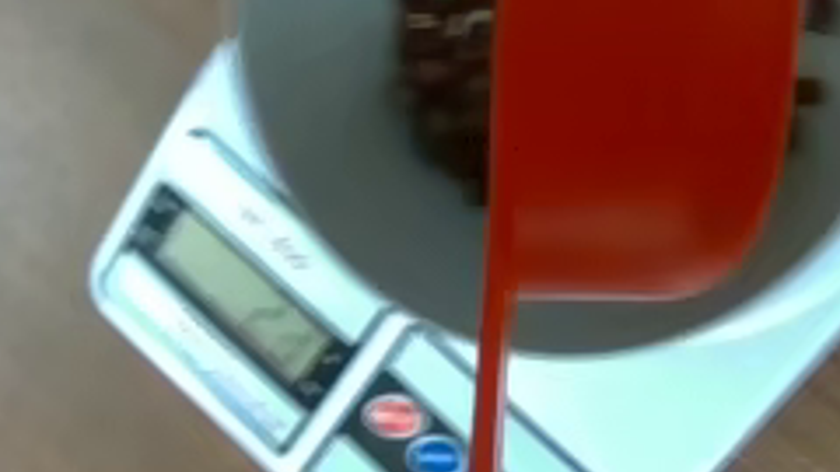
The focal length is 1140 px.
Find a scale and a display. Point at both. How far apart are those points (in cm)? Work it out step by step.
Scale: pixel (327, 379), depth ≈ 28.0 cm
Display: pixel (211, 267), depth ≈ 28.7 cm
Offset in the image plane ≈ 4.1 cm
Depth offset = 28.7 − 28.0 = 0.7 cm
Straight-line distance = √(offset in the image plane² + depth offset²) = √(4.1² + 0.7²) = 4.2 cm
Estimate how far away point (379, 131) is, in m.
0.225
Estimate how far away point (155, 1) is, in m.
0.307
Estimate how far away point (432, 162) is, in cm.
23.2
